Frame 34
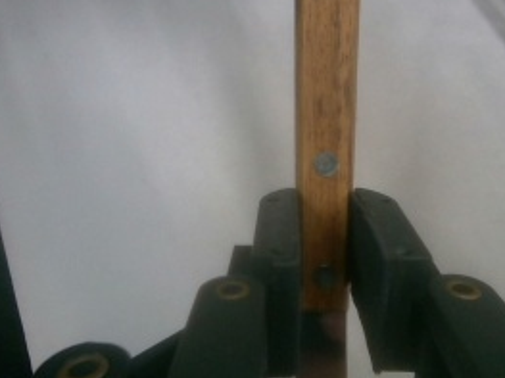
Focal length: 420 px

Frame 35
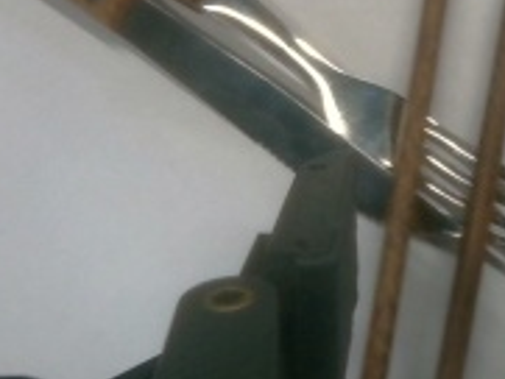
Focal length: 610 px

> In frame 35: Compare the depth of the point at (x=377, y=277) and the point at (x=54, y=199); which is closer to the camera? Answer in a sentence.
The point at (x=377, y=277) is closer to the camera.
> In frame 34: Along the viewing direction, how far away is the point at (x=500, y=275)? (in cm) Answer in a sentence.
The depth is 14.0 cm.
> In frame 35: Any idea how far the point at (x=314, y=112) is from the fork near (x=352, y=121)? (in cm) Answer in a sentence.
It comes to 1.0 cm.
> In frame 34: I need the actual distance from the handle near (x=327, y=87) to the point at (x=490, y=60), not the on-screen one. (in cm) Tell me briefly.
~12.7 cm
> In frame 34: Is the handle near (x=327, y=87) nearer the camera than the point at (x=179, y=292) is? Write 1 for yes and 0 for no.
1
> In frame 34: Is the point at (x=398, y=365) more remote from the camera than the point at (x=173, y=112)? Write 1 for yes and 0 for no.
0
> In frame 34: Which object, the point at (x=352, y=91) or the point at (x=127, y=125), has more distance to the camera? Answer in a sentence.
That would be the point at (x=127, y=125).
